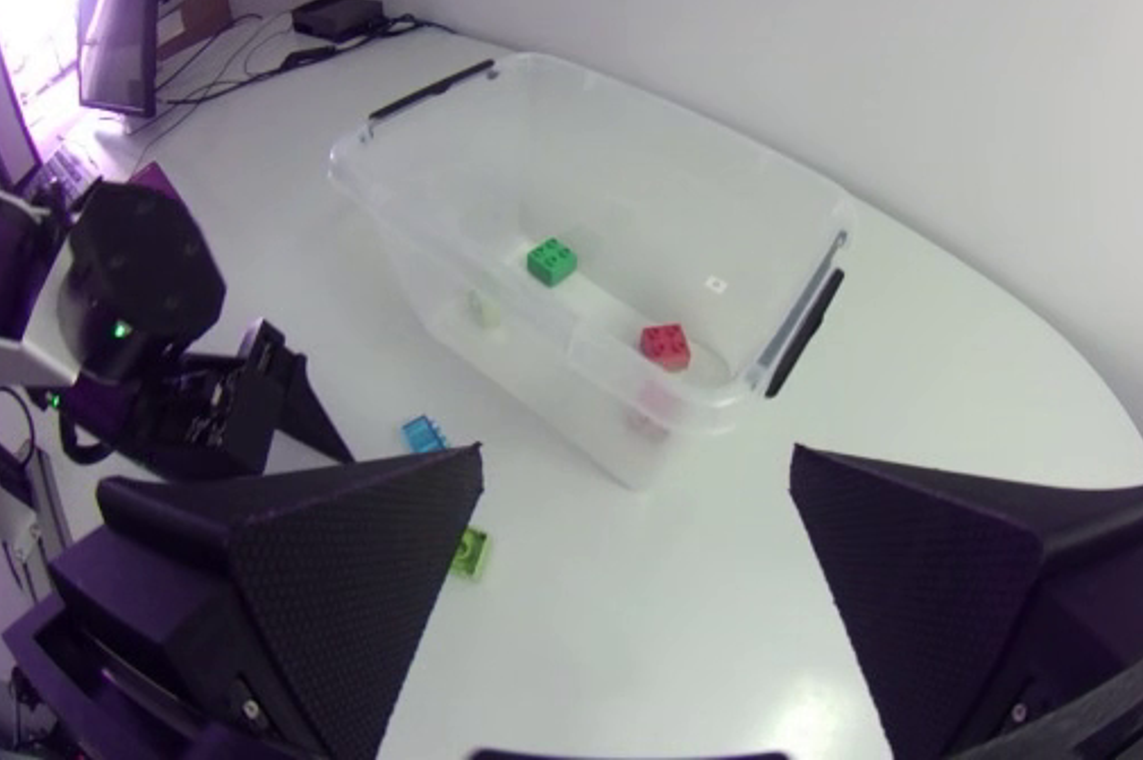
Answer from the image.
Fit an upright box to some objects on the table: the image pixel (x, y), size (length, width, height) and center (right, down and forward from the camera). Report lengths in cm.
- clear plastic storage bin: [634, 268]; [28.5, 19.4, 17.7]; [0.2, -7.2, 33.7] cm

